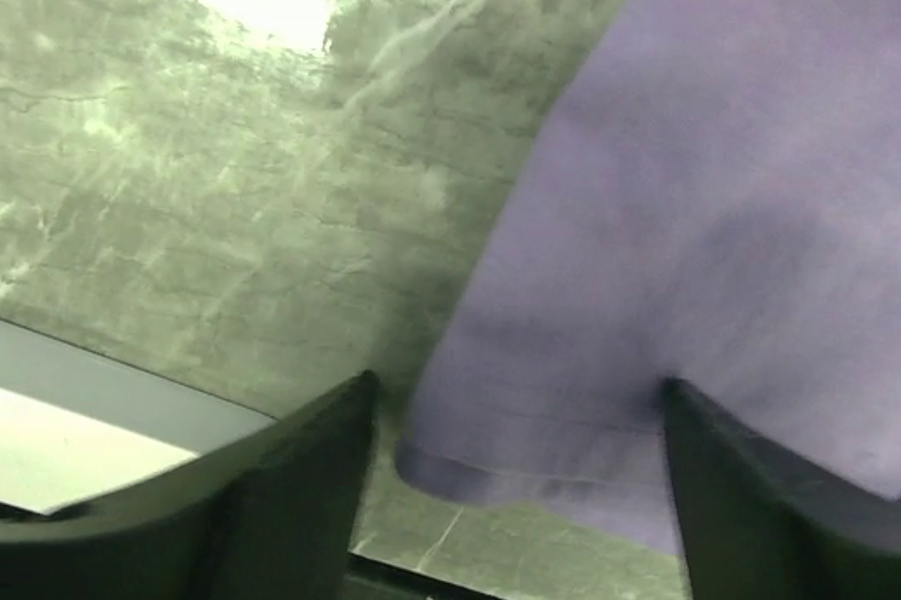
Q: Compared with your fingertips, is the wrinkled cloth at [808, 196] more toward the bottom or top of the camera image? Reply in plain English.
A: The wrinkled cloth at [808, 196] is nearer the top of the camera image than the fingertips.
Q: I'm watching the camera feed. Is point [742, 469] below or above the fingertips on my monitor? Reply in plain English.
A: In the picture, point [742, 469] is below the fingertips.
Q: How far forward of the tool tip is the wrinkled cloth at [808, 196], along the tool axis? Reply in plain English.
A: Roughly 1.9 centimeters.
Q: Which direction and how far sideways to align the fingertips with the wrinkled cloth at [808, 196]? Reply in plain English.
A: 5.6 centimeters to the right, more or less.
